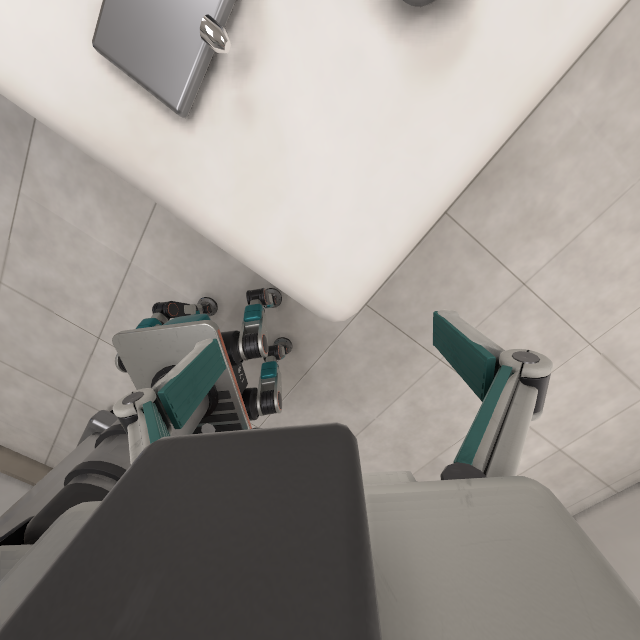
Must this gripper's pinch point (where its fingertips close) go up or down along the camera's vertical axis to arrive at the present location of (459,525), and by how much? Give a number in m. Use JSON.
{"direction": "down", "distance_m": 0.018}

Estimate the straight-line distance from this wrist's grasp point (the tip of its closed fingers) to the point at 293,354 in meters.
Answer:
1.175

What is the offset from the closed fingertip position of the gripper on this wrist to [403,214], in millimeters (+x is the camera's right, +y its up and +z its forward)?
(132, 183, 231)

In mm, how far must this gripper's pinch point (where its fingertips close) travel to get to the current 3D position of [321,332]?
1099

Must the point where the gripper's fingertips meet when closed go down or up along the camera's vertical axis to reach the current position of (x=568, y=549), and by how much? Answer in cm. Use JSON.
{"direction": "down", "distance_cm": 1.8}

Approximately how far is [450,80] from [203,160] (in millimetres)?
365

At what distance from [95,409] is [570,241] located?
8.586 feet

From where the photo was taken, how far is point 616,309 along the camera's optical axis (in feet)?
3.804

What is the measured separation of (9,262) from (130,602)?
1.904 metres

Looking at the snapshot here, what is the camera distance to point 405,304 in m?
1.195

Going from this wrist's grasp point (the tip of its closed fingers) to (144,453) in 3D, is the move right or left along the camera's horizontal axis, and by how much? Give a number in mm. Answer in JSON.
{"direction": "left", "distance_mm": 27}

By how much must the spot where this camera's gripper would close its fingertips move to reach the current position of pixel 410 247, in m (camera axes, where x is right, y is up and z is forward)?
(0.158, 0.143, 0.275)

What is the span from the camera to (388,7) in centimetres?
31.4

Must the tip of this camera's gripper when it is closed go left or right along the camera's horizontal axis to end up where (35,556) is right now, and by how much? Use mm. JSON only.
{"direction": "left", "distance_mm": 53}

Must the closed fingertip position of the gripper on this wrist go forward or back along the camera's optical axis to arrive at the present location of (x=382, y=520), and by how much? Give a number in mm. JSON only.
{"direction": "back", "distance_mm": 131}

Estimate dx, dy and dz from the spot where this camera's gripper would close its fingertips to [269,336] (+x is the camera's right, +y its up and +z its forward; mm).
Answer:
(-261, -70, 1120)

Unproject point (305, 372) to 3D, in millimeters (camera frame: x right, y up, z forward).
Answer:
(-79, -285, 1366)

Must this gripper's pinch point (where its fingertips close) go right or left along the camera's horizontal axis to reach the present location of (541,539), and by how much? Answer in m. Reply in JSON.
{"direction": "right", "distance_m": 0.030}

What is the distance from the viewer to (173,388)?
0.416ft

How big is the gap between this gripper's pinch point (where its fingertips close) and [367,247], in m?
0.298
